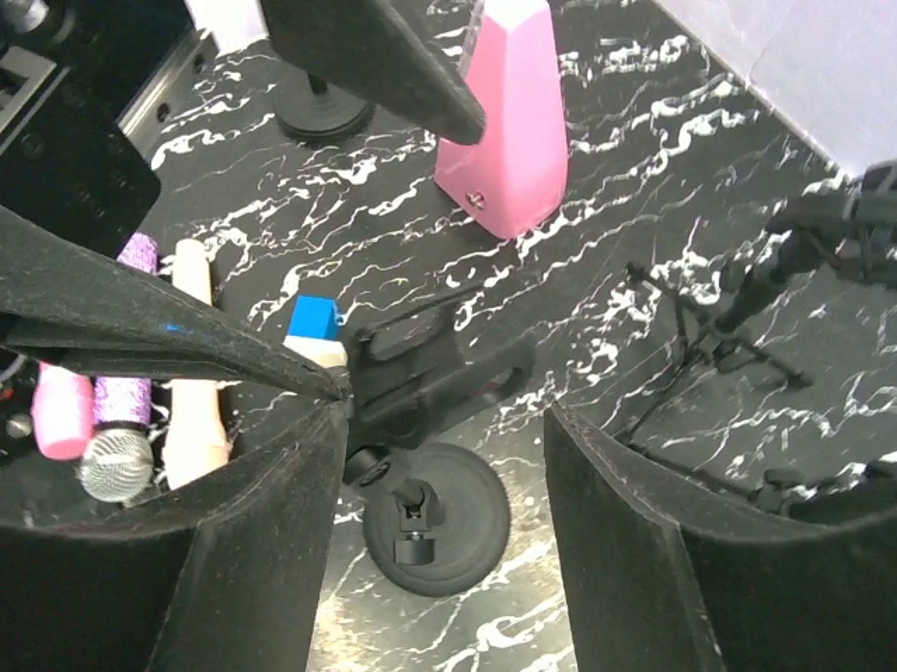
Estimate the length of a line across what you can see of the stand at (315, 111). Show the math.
True size ≈ 10.5 cm
Edge pixels: (273, 91), (357, 132)
Apparent size = √((357 − 273)² + (132 − 91)²) = 93 px
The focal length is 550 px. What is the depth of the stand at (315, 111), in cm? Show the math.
Distance from the camera = focal length × true size ÷ apparent size = 550 × 10.5 ÷ 93 = 62.1 cm
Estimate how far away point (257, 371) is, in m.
0.128
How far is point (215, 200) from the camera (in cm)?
55.7
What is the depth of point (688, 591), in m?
0.059
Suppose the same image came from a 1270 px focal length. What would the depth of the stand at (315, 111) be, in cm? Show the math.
Distance from the camera = focal length × true size ÷ apparent size = 1270 × 10.5 ÷ 93 = 143.4 cm
